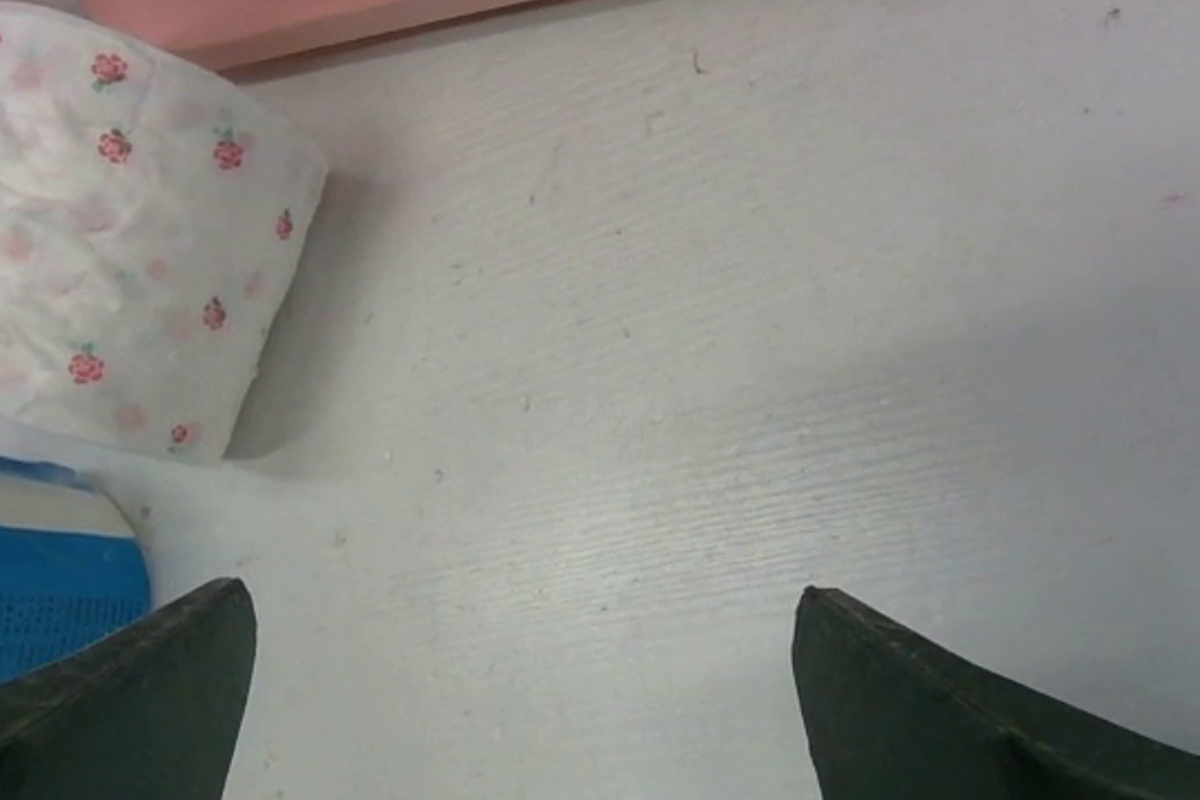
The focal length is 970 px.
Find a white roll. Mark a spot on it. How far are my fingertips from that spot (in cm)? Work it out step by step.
Where the fingertips would meet: pixel (520, 601), depth ≈ 14.9 cm
White roll: pixel (79, 281), depth ≈ 27.1 cm
Ahead = object depth − fingertip depth = 27.1 − 14.9 = 12.2 cm
Right of the fingertips ≈ -12.7 cm
Down from the fingertips ≈ -7.5 cm
Distance = √(ahead² + right² + down²) = √(12.2² + (-12.7)² + (-7.5)²) = 19.1 cm
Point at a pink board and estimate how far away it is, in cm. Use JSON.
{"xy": [243, 5], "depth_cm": 34.5}
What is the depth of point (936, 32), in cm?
26.7
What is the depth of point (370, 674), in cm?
32.0
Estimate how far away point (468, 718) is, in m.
0.30
